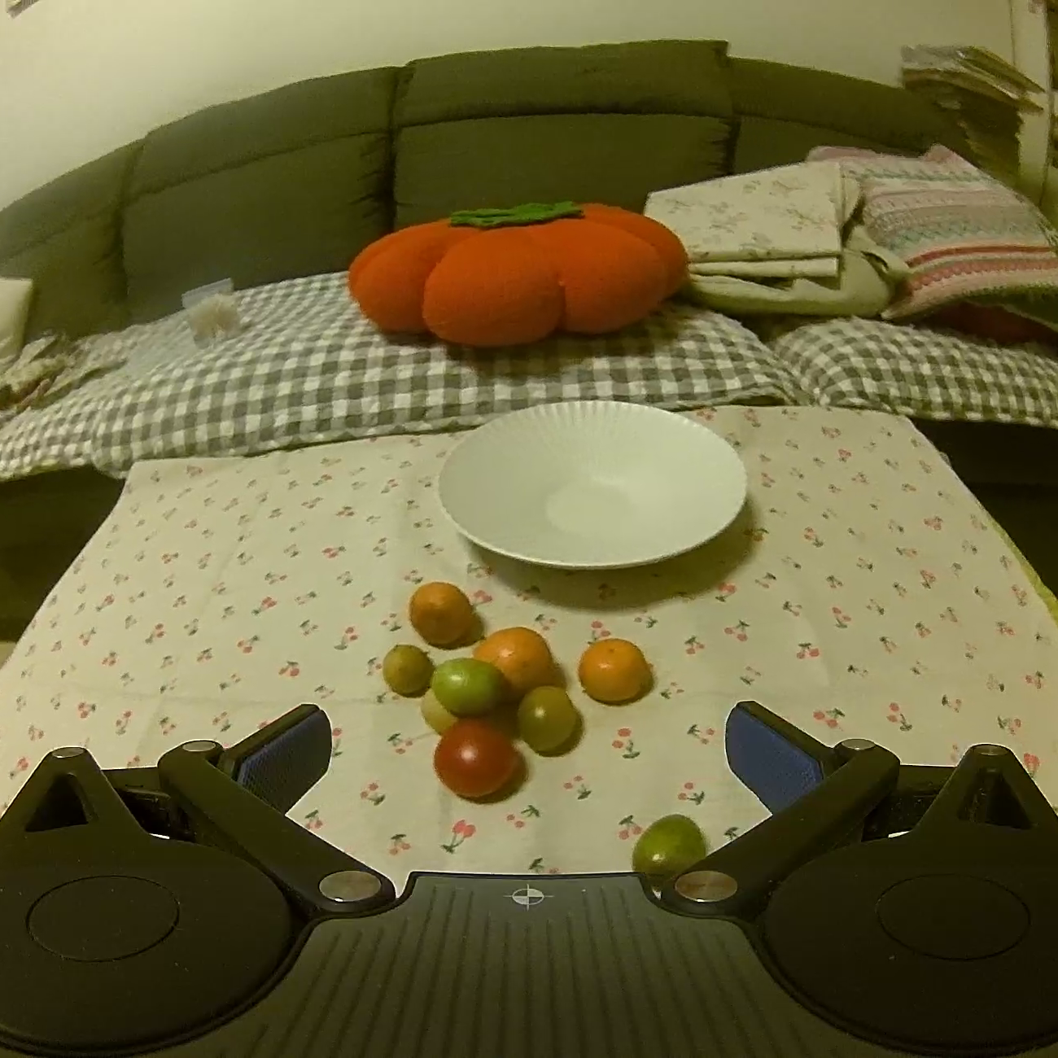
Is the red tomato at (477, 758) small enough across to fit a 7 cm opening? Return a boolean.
True

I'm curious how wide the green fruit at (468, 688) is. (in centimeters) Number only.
3.6

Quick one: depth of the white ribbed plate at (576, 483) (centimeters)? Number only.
46.1

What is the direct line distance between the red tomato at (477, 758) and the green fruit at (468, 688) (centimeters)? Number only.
3.4

